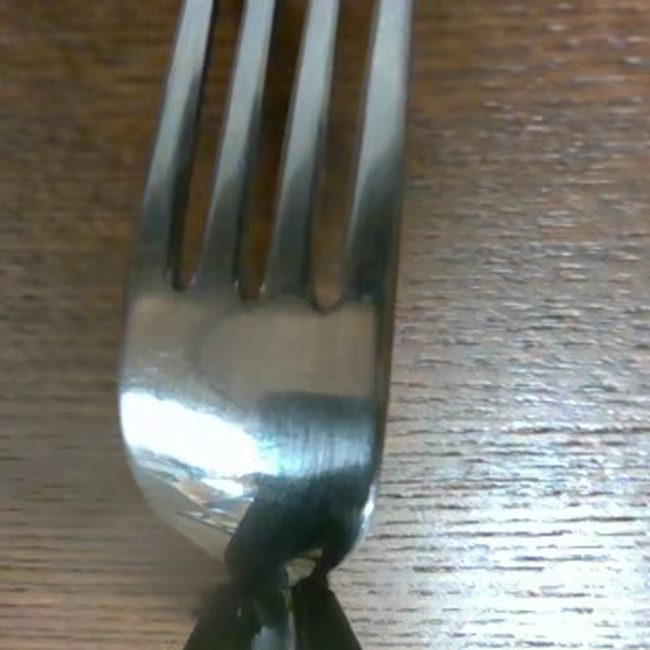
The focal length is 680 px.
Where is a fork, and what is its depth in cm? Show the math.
Position in the image: (256, 374)
Edges: (121, 373), (389, 374)
Apparent size = sqrt((389 - 121)^2 + (374 - 373)^2) = 268 px
Actual size ≈ 2.9 cm
Distance = focal length * actual size / apparent size = 680 * 2.9 / 268 = 7.4 cm
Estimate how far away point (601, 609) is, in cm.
9.5
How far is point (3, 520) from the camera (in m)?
0.09
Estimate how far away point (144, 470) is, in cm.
7.8
